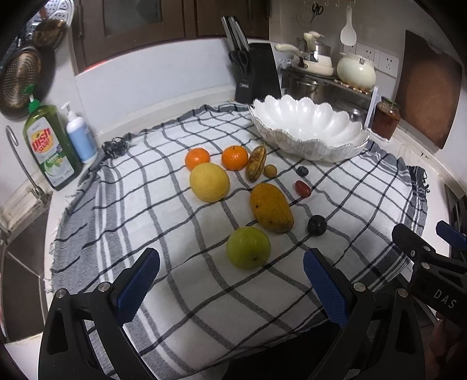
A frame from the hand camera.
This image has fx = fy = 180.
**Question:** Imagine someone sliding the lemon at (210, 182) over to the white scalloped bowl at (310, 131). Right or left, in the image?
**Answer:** right

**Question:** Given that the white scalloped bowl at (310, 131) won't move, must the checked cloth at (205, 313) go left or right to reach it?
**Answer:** right

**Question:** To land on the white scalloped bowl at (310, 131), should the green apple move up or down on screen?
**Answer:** up

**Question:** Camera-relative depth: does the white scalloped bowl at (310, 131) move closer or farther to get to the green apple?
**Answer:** closer

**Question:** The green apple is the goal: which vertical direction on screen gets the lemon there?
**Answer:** down

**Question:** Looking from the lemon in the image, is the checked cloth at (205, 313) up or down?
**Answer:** down

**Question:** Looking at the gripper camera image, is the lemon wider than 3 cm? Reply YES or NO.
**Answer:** YES

